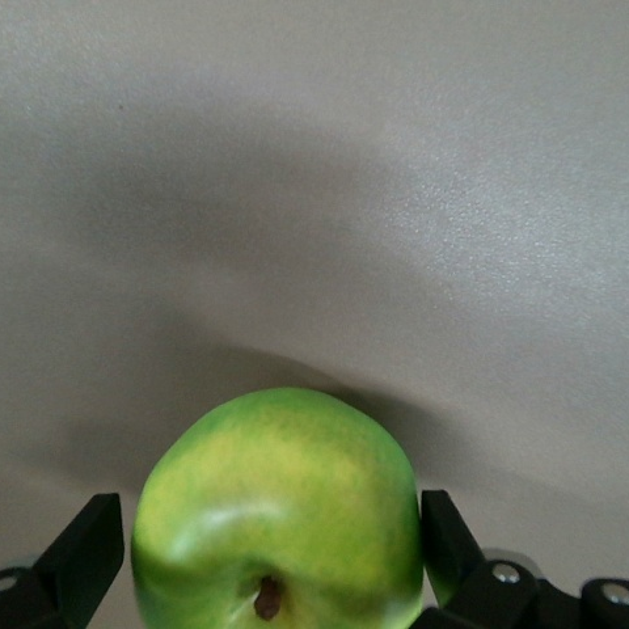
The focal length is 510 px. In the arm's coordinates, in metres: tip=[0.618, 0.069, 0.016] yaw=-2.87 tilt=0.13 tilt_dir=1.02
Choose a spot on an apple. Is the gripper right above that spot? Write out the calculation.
Apple: at (278, 513)
Spot straight below the gripper: (271, 501)
Offset right in the picture ≈ 0.009 m
Offset up in the picture ≈ 0.024 m, ignoring height (the point only appears below the landing spot because of the viewpoint)
Picture right, in the arm's axes = (cos(yaw), sin(yaw)) = (cos(-2.87), sin(-2.87)) = (-0.963, -0.268)
Picture up, in the arm's axes = (-sin(yaw), cos(yaw)) = (0.268, -0.963)
Move = offset right · picture right + offset up · picture up = 0.009 · (-0.963, -0.268) + 0.024 · (0.268, -0.963) = (-0.002, -0.026) m
New position = tip + move = (0.618, 0.069) + (-0.002, -0.026) = (0.616, 0.043) m
Length of the move = √((-0.002)² + (-0.026)²) = 0.026 m
Lined up (within 0.02 m)? 0.026 ≥ 0.02, so no
